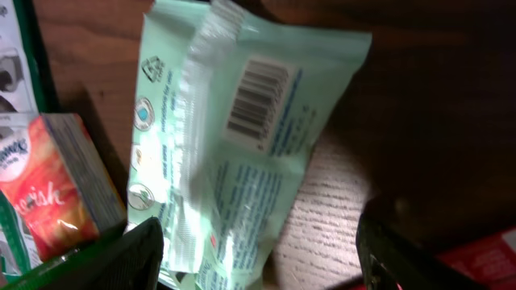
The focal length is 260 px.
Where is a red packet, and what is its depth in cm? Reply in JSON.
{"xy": [56, 184], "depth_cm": 13.6}
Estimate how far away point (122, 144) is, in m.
0.148
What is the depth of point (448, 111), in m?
0.077
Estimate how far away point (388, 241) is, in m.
0.082
